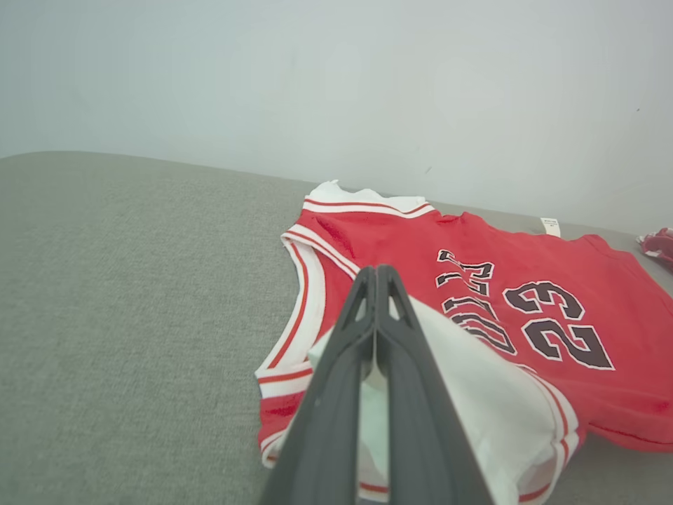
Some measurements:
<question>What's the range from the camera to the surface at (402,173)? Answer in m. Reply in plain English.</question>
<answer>In camera coordinates, the surface at (402,173) has a depth of 0.673 m.</answer>
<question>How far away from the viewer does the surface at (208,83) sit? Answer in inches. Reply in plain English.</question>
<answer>From the viewpoint of this photo, the surface at (208,83) is 22.7 in away.</answer>
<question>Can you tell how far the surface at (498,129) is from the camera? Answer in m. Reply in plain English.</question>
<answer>The depth of the surface at (498,129) is 0.632 m.</answer>
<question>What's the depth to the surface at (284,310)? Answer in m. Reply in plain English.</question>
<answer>In camera coordinates, the surface at (284,310) has a depth of 0.260 m.</answer>
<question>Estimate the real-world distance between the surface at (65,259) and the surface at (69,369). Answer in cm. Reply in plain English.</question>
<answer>Straight-line distance, the surface at (65,259) to the surface at (69,369): 10.7 cm.</answer>
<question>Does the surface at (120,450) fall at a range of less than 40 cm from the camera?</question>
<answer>yes</answer>
